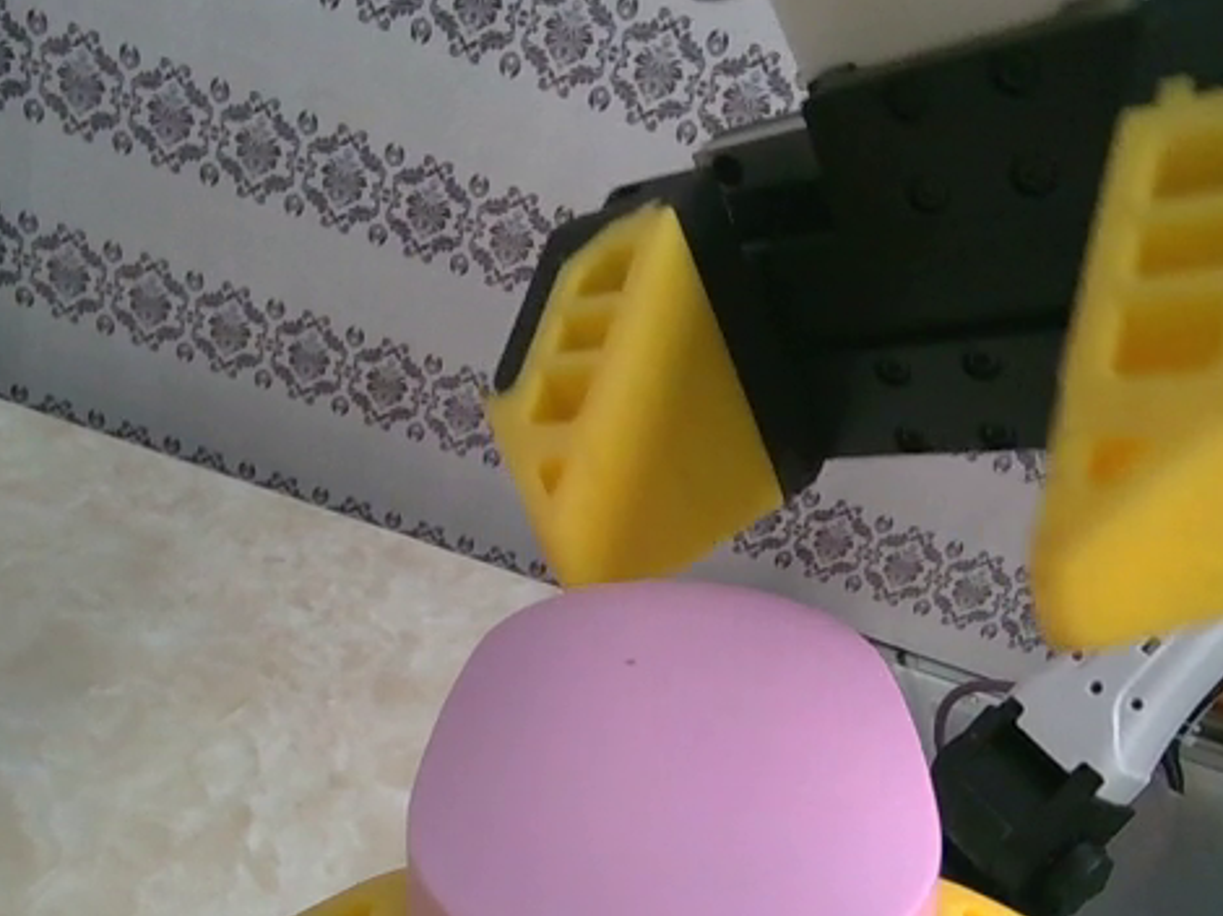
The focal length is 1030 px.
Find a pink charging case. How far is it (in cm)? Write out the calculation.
Position in the image: (680, 847)
Opposite edges: (409, 888), (934, 877)
Size in the image = sqrt((934 - 409)**2 + (888 - 877)**2) = 525 px
Actual size ~ 3.6 cm
Distance from the camera = focal length * actual size / size in the image = 1030 * 3.6 / 525 = 7.1 cm
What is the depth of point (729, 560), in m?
0.805
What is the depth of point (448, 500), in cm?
79.7
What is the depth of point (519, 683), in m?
0.087
